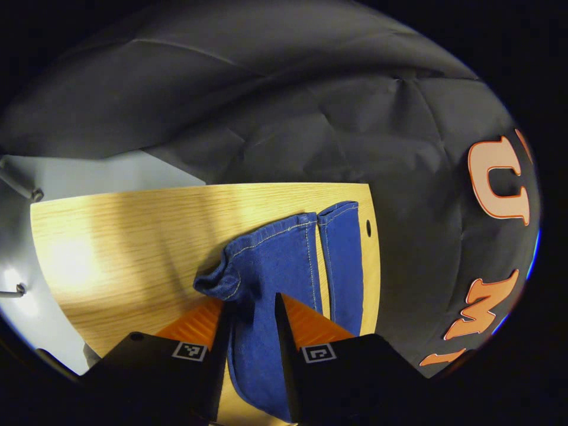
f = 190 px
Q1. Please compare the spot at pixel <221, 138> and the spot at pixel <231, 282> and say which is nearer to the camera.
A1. The spot at pixel <231, 282>

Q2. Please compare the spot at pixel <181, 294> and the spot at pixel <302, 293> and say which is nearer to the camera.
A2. The spot at pixel <181, 294>

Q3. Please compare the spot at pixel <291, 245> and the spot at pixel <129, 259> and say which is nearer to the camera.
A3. The spot at pixel <129, 259>

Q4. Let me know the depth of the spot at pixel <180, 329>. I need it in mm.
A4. 75 millimeters

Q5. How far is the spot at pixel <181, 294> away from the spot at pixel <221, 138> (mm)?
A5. 770 millimeters

